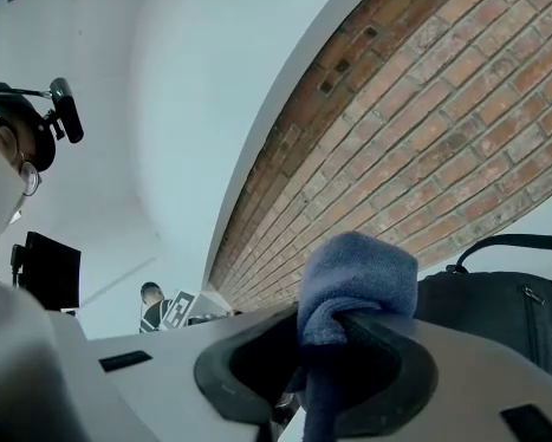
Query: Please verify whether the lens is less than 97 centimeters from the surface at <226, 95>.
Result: Yes
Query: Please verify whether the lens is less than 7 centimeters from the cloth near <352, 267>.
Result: No
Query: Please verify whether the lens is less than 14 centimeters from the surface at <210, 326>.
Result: Yes
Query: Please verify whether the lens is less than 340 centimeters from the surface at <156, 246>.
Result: Yes
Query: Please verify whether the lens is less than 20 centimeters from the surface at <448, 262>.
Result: No
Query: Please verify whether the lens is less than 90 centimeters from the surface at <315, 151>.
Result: Yes
